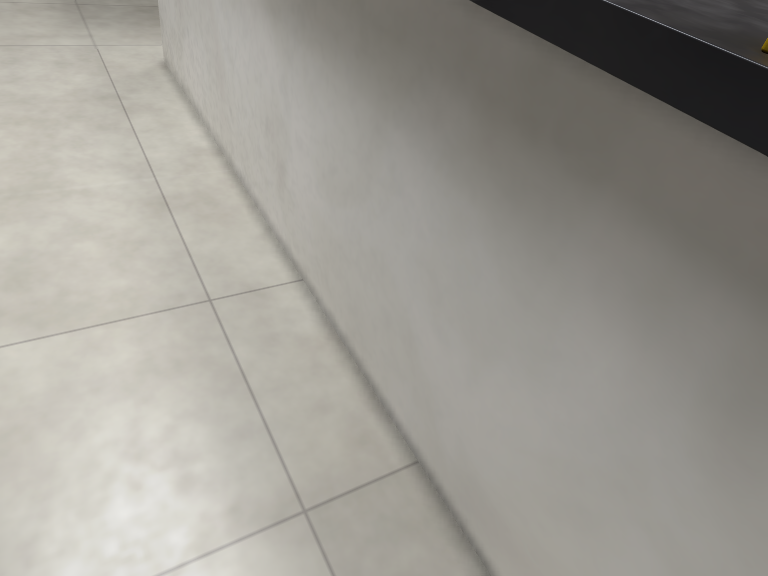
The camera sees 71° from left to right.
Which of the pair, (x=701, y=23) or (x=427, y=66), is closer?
(x=701, y=23)

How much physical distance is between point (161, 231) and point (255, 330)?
469 mm

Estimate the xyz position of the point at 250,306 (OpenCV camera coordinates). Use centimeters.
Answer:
(-33.6, 4.7, 135.1)

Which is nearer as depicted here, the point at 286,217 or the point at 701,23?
the point at 701,23

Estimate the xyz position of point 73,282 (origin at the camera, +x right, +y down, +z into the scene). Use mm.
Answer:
(-760, -13, 1314)

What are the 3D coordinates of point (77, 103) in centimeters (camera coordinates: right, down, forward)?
(-114.1, -68.7, 199.9)

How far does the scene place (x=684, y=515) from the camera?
0.577 meters

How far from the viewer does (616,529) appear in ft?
2.186

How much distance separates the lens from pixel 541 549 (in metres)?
0.806

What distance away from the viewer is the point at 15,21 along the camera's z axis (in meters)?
2.494

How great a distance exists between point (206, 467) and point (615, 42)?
0.944 m

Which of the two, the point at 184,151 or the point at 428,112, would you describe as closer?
the point at 428,112

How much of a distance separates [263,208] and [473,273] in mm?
985

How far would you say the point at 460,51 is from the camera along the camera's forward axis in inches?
28.53

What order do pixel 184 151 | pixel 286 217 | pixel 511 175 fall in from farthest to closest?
pixel 184 151 → pixel 286 217 → pixel 511 175

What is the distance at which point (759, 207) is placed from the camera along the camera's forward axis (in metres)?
0.450

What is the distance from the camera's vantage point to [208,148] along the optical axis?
75.11 inches

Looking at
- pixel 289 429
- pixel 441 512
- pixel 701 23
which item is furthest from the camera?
pixel 289 429

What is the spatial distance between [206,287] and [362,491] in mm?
668

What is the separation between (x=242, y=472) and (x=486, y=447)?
46.7 centimetres

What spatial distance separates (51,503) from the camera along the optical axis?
919mm

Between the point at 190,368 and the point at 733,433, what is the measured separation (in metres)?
1.010

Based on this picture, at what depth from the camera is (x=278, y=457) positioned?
1053mm
